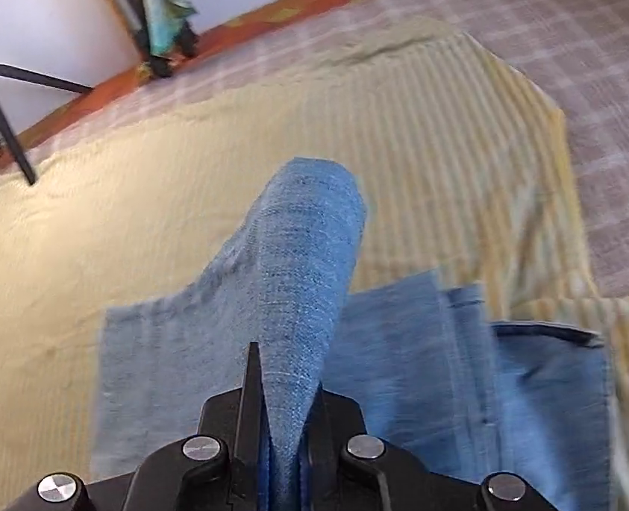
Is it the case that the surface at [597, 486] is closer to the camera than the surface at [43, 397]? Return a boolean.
true
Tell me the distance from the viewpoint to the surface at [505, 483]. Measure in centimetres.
6.9 cm
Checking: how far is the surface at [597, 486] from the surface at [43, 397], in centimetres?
37.7 cm
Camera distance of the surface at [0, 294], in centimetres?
40.8 cm
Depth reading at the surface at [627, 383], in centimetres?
18.4 cm
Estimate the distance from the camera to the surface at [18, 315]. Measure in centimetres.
37.8 cm
